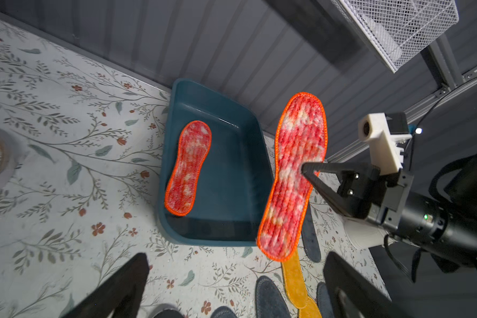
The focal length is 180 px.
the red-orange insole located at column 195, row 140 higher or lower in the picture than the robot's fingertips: higher
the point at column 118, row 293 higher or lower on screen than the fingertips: lower
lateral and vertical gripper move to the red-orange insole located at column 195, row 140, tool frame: 0.09 m to the left, then 0.06 m down
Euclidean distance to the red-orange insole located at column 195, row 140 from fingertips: 0.35 m
